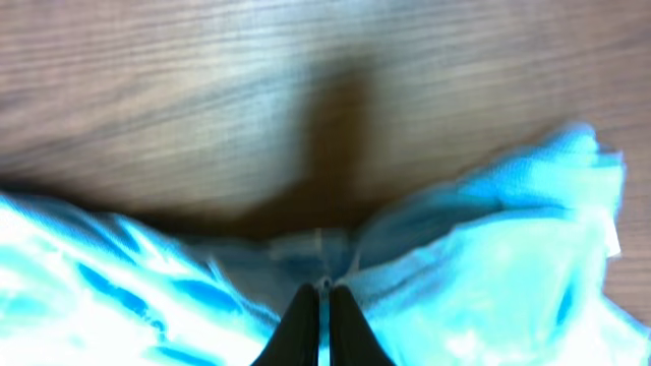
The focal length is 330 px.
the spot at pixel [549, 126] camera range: 6.5in.
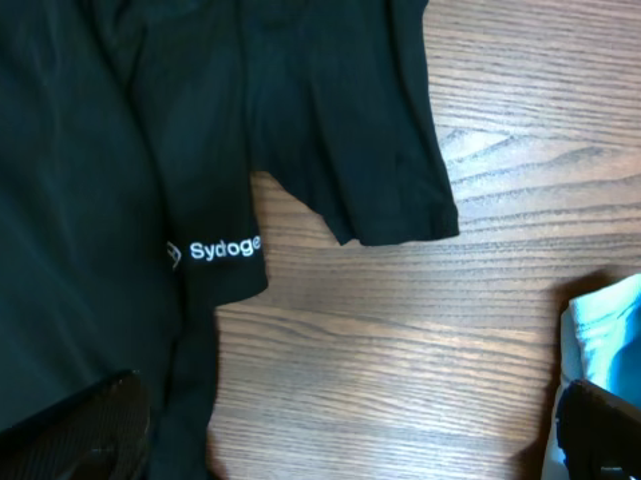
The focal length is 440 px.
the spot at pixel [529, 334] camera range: 10.4in.
